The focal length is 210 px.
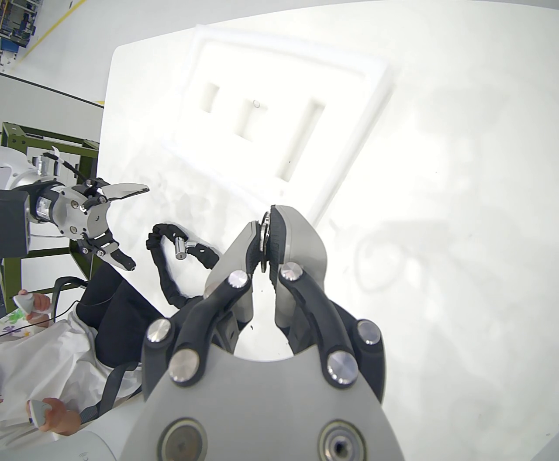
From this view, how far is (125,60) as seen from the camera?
0.488 meters

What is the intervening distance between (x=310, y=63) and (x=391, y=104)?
4.04 inches

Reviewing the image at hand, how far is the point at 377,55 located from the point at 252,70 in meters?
0.155

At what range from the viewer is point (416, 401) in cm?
22.7

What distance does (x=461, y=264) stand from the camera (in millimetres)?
199

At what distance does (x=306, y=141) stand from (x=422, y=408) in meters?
0.348

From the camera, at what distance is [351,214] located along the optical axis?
25.3cm

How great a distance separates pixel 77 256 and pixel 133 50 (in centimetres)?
118.7

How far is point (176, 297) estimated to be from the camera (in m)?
0.420

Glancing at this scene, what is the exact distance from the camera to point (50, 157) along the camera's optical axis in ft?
0.940

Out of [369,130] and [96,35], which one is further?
[96,35]

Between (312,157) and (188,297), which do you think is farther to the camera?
(188,297)

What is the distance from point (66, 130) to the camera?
1.484m

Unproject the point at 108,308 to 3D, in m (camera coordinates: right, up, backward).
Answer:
(-0.566, -0.295, -0.716)

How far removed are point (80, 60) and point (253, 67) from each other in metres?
3.310

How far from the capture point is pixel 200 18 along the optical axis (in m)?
1.200

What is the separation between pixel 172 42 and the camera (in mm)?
395

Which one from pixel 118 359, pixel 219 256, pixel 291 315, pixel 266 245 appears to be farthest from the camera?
pixel 118 359

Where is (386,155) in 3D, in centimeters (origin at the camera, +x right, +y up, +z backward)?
(13.2, 7.8, -22.7)

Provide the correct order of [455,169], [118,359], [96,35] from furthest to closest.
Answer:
[96,35] > [118,359] > [455,169]

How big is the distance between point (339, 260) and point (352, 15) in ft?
0.984

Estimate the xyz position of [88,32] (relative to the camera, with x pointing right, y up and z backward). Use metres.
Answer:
(-2.001, 2.144, -2.054)

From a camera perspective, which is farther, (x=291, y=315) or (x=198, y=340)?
(x=291, y=315)
